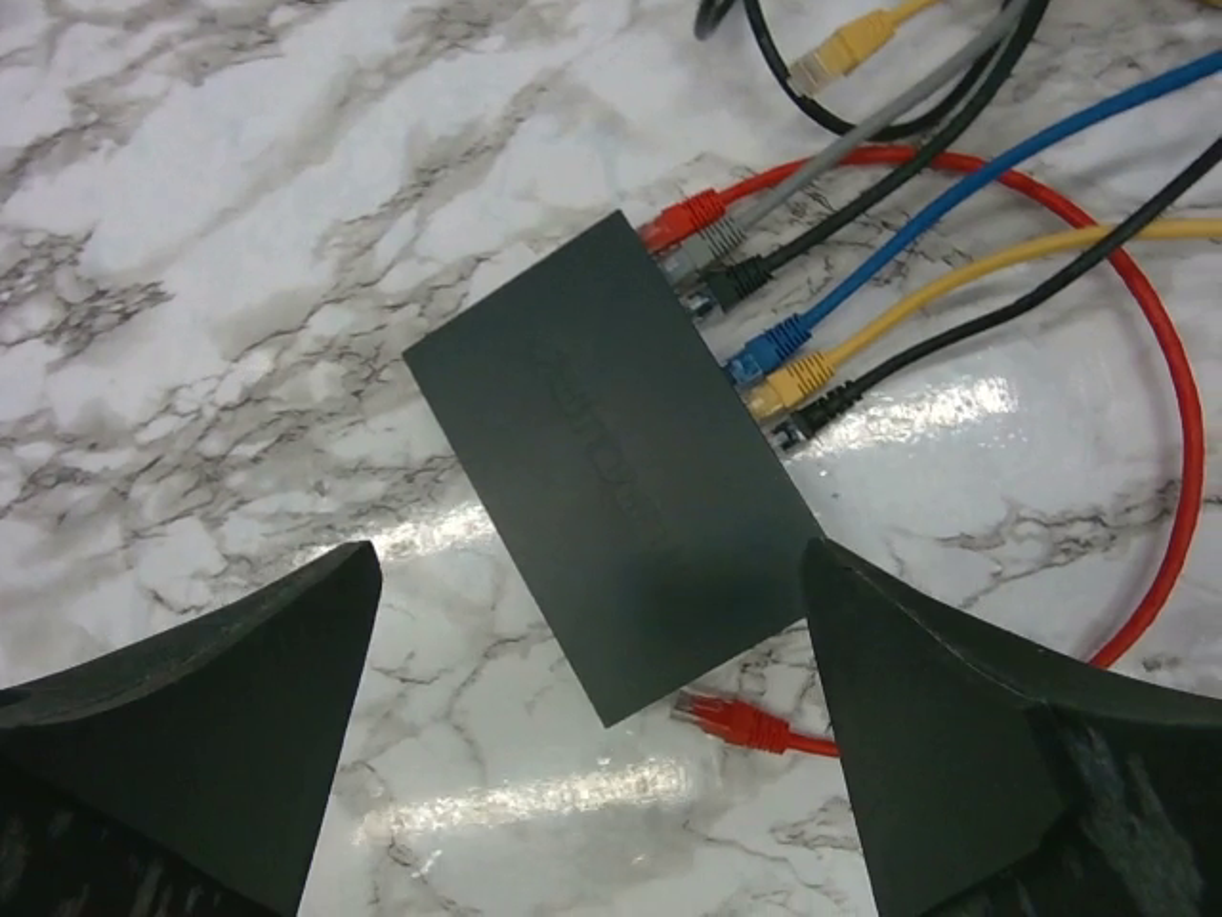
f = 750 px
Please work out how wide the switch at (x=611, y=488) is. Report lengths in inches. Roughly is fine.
My estimate is 4 in.
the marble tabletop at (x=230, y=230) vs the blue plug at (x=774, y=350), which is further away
The marble tabletop is more distant.
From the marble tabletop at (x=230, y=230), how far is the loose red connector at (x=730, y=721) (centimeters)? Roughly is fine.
They're about 30 cm apart.
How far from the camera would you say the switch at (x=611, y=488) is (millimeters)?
Around 266 mm.
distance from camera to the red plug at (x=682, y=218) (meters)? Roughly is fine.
The depth is 0.28 m.
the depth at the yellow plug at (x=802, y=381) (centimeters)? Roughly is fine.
I'd say 27 cm.
